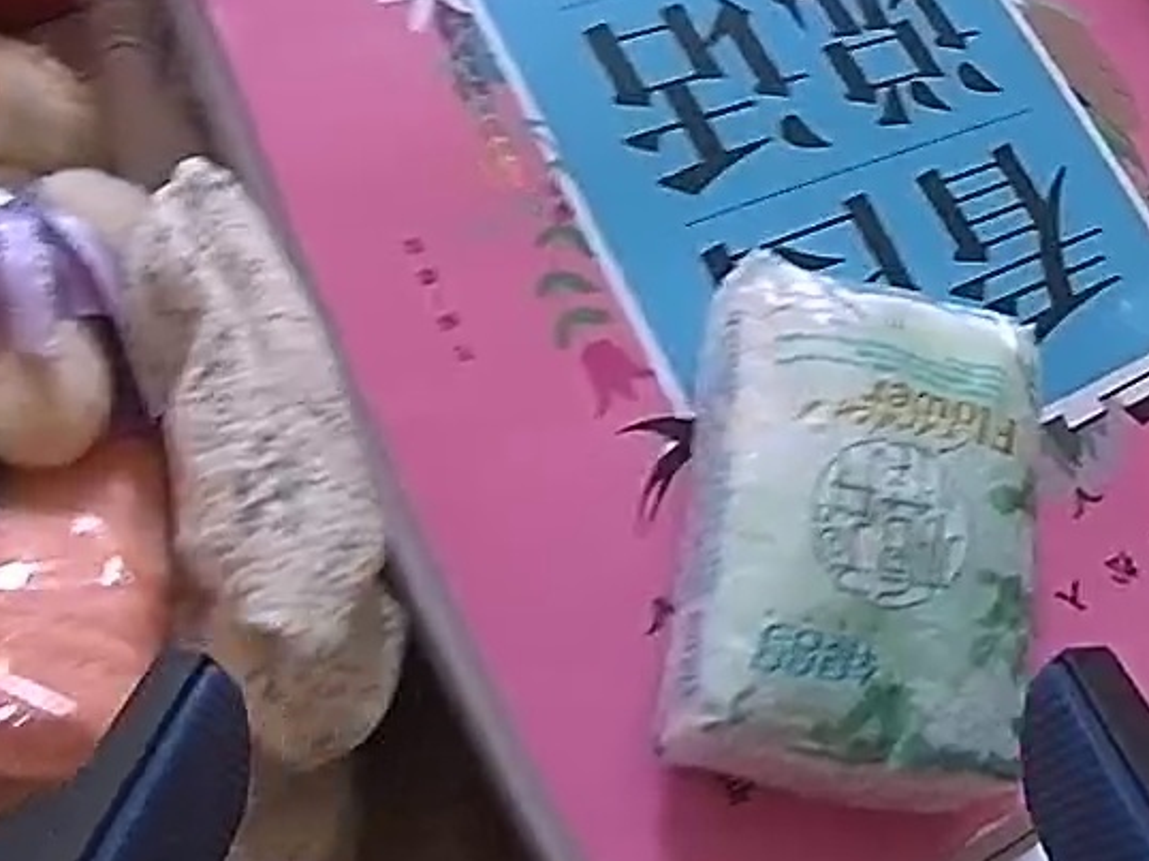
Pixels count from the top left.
Input: In the wrist camera image, does the green tissue pack at (853, 541) need to be moved right or left to be at the speckled cloth at (255, 456)?
Output: Left
Input: Would the green tissue pack at (853, 541) be too wide to fit between fingers spread 2 cm apart? Reply YES or NO.
Output: YES
